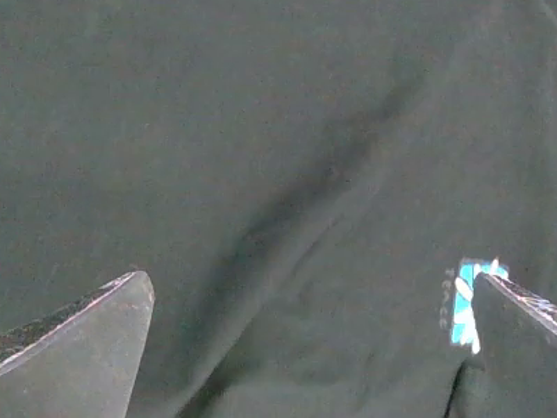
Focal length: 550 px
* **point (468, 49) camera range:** 429 millimetres.
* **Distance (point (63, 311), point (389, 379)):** 346 millimetres.
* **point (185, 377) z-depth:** 318 millimetres.
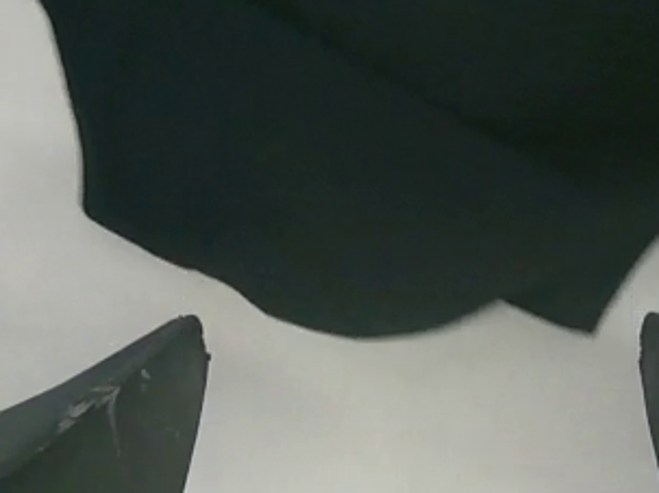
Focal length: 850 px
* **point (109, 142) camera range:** 491 millimetres.
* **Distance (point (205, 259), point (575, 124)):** 193 millimetres.
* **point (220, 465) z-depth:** 444 millimetres.
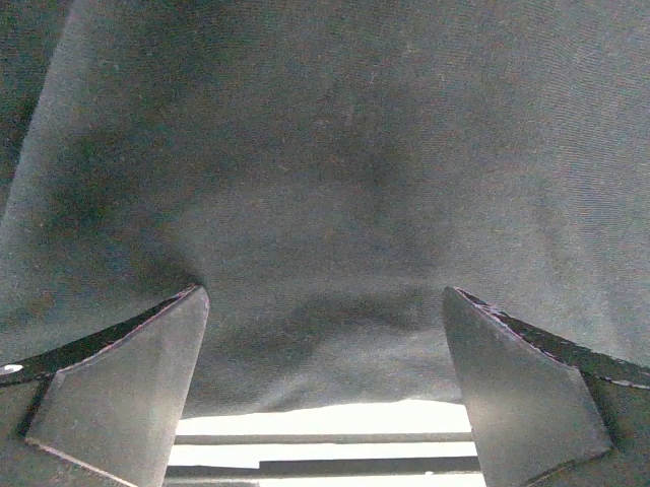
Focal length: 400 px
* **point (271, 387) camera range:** 179 millimetres.
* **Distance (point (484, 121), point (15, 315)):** 179 millimetres.
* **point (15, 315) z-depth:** 148 millimetres.
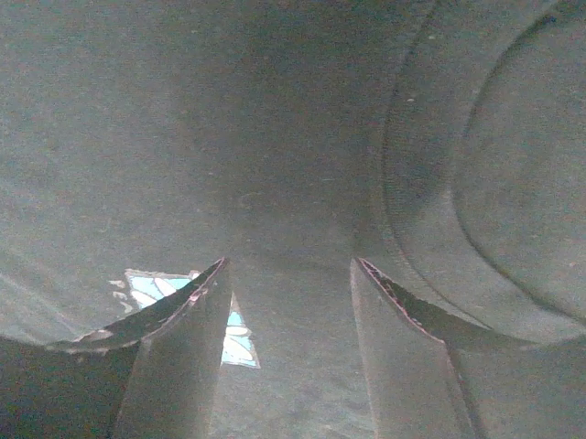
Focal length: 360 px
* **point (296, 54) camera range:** 117 millimetres.
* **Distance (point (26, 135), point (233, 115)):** 108 millimetres.
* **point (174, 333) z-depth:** 79 millimetres.
